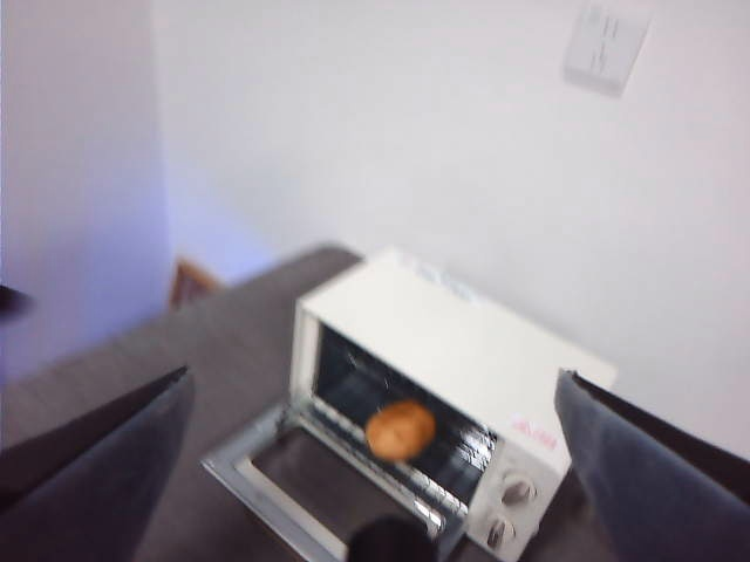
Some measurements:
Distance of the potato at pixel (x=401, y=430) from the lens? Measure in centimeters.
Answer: 60.6cm
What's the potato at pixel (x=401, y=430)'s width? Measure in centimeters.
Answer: 8.4cm
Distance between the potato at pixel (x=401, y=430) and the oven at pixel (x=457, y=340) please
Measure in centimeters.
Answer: 13.0cm
